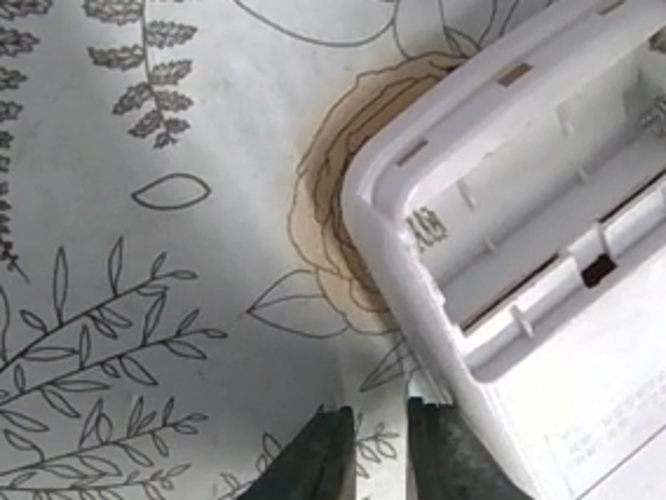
- Tell me the distance from the viewpoint to the point at (85,400). Use a full sentence.
- From where the picture was taken, the point at (85,400) is about 129 mm away.
- How far from the camera would you say the point at (69,487) is? Use a full sentence.
- In this image, the depth of the point at (69,487) is roughly 133 mm.
- Please compute the straight-line distance between the point at (85,400) and the point at (420,266). Use a full sentence.
- Between the point at (85,400) and the point at (420,266), the distance is 46 mm.
